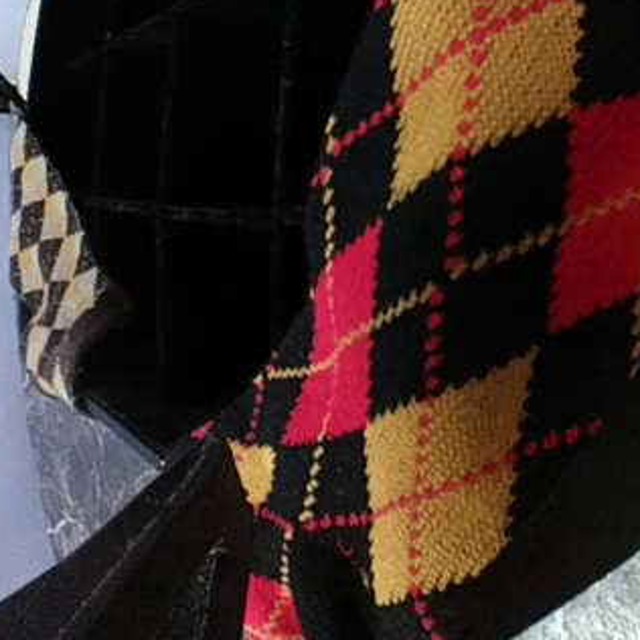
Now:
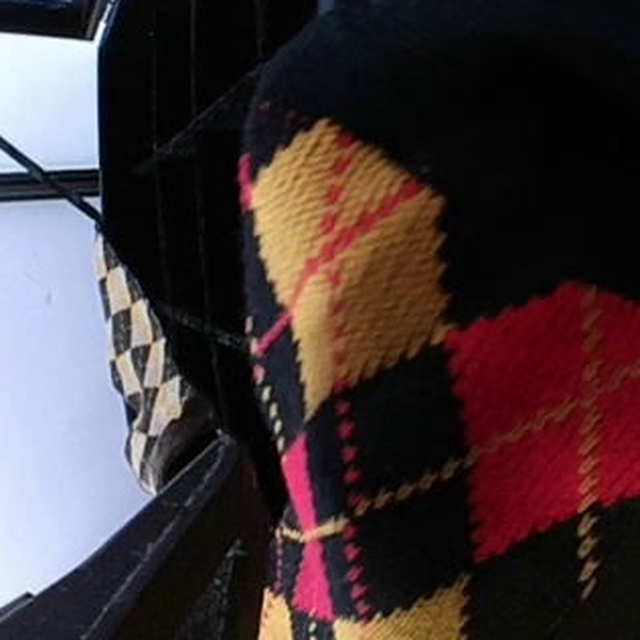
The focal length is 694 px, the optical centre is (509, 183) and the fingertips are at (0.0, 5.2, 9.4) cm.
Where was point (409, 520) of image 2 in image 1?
[500, 284]
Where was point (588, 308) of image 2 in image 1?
out of view
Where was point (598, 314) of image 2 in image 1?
out of view
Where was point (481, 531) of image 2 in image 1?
[556, 303]
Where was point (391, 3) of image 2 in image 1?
out of view
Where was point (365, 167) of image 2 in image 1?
out of view
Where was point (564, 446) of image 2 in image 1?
[638, 225]
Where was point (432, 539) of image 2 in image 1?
[512, 310]
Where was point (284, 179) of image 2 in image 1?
out of view
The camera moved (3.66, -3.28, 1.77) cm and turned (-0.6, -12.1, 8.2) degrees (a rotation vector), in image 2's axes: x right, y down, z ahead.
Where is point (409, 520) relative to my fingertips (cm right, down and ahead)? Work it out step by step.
Same point in image 1: (500, 284)
Lens distortion: noticeable, but triangulation still works here
Without the rotation = (500, 284) rotated by (0.6, 12.1, -8.2) degrees = (662, 268)
Parallax in x = 662 - 409 = 253 px
Pixels from centre = 662 - 509 = 153 px
Depth = (focal length * move right - pixels from centre * move ahead) / parallax = (694 * 3.66 - 153 * 1.77) / 253 = (2540.04 - 270.81) / 253 = 2269.23 / 253 = 9.0 cm
Right of the camera ≈ -1.4 cm
Down from the camera ≈ 4.8 cm
From the fingertips = (right, down, depth) - fingertips = (-1.4, 4.8, 9.0) - (0.0, 5.2, 9.4) = (-1.4, -0.4, -0.4) cm
If I closed now, would that point be between the fingertips? yes
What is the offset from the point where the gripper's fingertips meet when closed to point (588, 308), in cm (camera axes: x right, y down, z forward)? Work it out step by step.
Same point in image 1: out of view, so can't triangulate
Depth ≈ 8.3 cm
Right of the camera = (x - centre x) * depth / focal length = (588 - 509) * 8.3 / 694 = 0.9 cm
Down from the camera = (y - centre y) * depth / focal length = (308 - 183) * 8.3 / 694 = 1.5 cm
From the fingertips = (right, down, depth) - fingertips = (0.9, 1.5, 8.3) - (0.0, 5.2, 9.4) = (0.9, -3.7, -1.1) cm
If I closed now, would that point be between the fingertips? no
